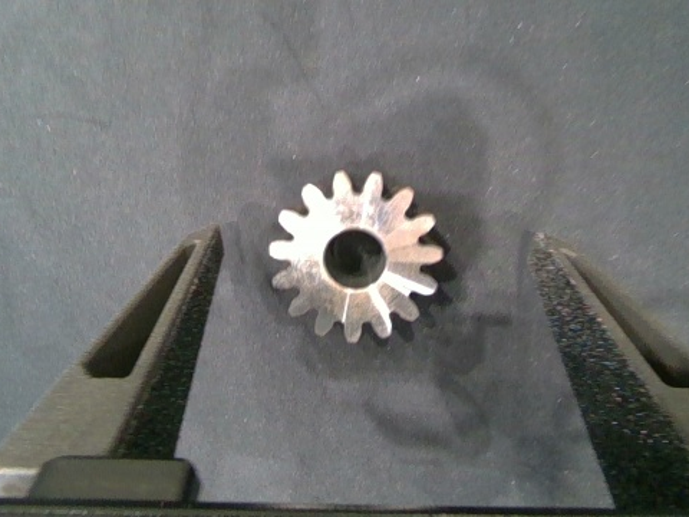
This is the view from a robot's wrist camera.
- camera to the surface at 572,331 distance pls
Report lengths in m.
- Looks like 0.101 meters.
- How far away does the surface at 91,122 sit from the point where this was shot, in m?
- Somewhere near 0.133 meters.
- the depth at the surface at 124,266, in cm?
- Roughly 14.1 centimeters from the viewpoint.
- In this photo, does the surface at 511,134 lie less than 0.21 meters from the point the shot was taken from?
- Yep
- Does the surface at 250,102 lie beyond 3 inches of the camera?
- Yep
